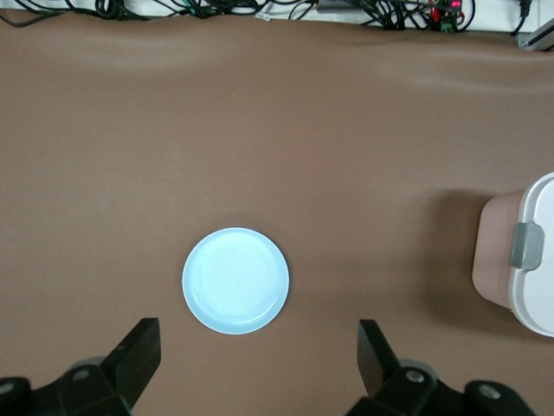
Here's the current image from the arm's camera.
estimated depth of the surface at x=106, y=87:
24in
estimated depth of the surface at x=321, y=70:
25in
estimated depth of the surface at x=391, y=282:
24in
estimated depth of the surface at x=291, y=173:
24in
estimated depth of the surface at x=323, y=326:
24in
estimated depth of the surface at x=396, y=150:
25in
